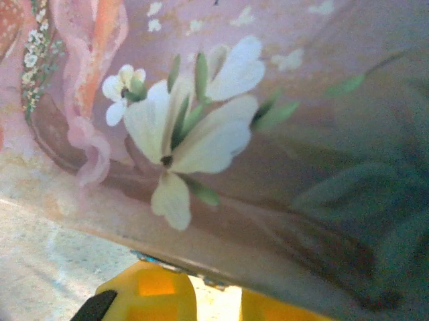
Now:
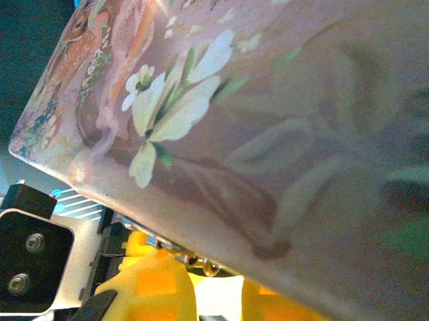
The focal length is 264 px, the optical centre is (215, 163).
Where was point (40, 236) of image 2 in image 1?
out of view
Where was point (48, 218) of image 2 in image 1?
out of view
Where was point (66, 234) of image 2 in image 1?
out of view
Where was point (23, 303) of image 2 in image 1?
out of view
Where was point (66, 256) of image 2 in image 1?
out of view
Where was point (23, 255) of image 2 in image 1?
out of view
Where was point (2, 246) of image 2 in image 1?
out of view
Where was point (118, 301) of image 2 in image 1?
on the gripper
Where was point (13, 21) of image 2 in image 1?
out of view
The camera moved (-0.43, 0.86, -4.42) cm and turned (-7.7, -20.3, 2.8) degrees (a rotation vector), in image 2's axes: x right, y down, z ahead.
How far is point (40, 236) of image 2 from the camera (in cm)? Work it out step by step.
In image 1: out of view, so can't triangulate
Depth by eye ≈ 13.0 cm
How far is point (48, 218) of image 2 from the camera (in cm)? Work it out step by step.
In image 1: out of view, so can't triangulate
Depth by eye ≈ 13.7 cm
